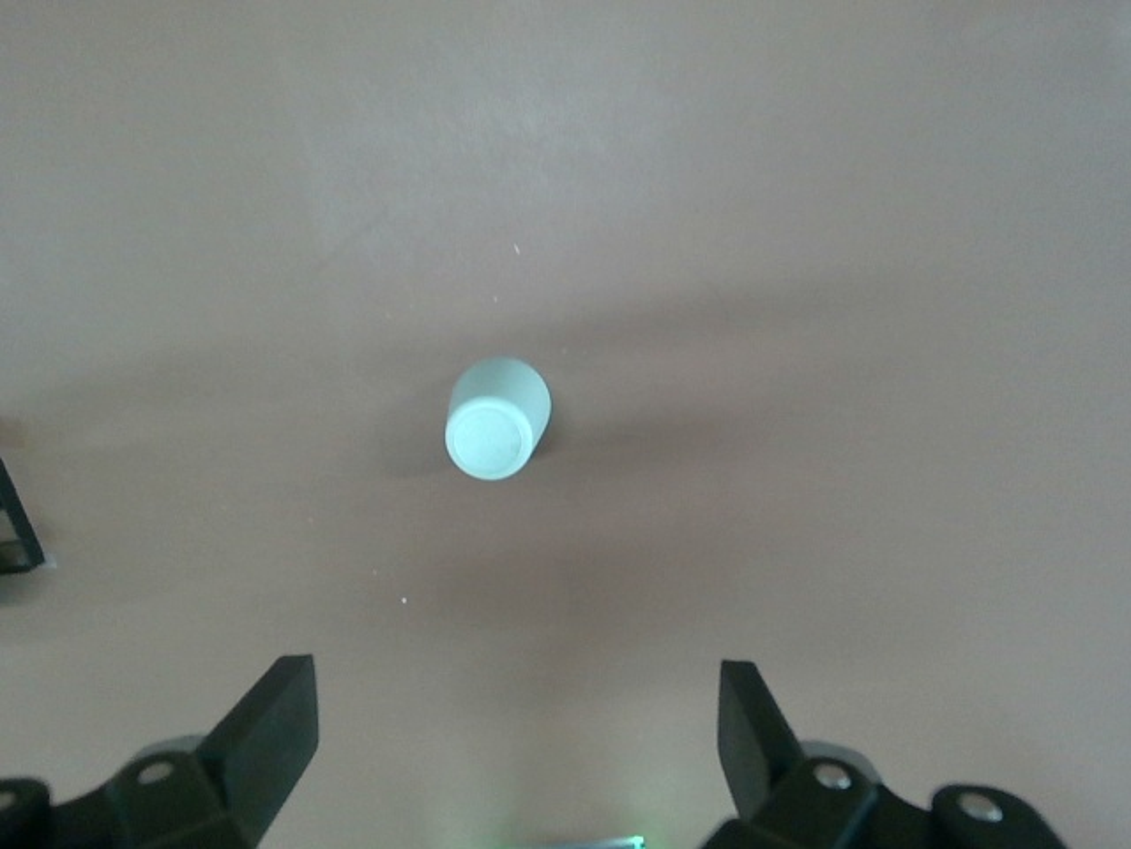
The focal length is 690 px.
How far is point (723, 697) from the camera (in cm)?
14.4
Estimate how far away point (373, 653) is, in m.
0.58
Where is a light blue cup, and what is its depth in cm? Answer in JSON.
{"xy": [500, 398], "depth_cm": 43.8}
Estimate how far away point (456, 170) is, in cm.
47.0
